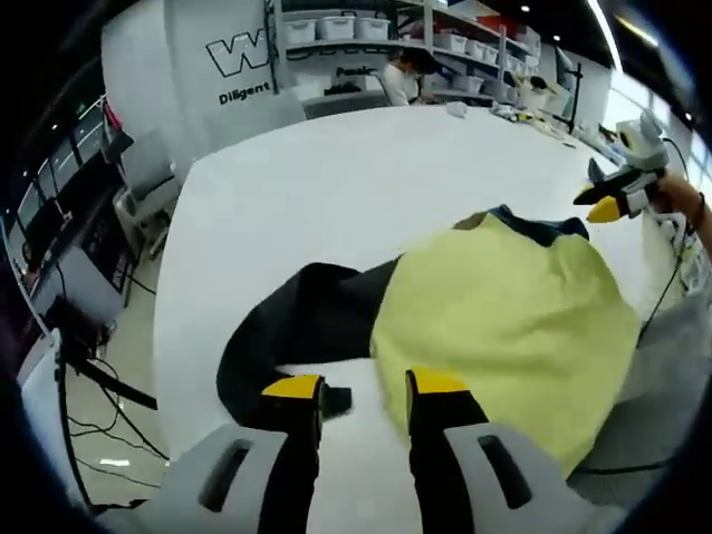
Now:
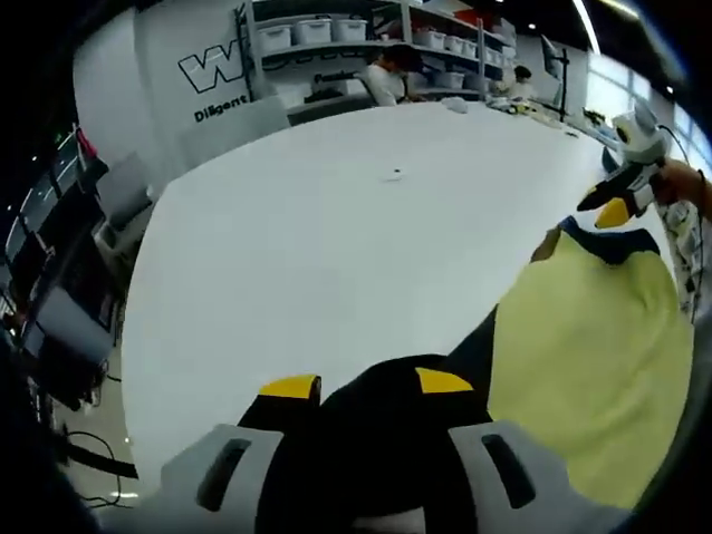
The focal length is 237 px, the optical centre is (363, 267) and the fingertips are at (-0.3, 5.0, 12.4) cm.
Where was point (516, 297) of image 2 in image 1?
[426, 252]
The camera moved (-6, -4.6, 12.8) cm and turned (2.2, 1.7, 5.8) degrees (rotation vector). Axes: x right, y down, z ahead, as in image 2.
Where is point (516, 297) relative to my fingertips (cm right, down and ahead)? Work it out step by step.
Same point in image 1: (426, 252)
Lens distortion: too large to triangulate
Estimated depth ~ 17.5 cm
Right of the camera ~ 13.4 cm
Down from the camera ~ 2.6 cm
From the fingertips = (right, down, depth) - fingertips = (13.4, 2.6, 17.5) - (-0.3, 5.0, 12.4) = (13.7, -2.4, 5.1) cm
Would the fingertips close on that exact spot? no
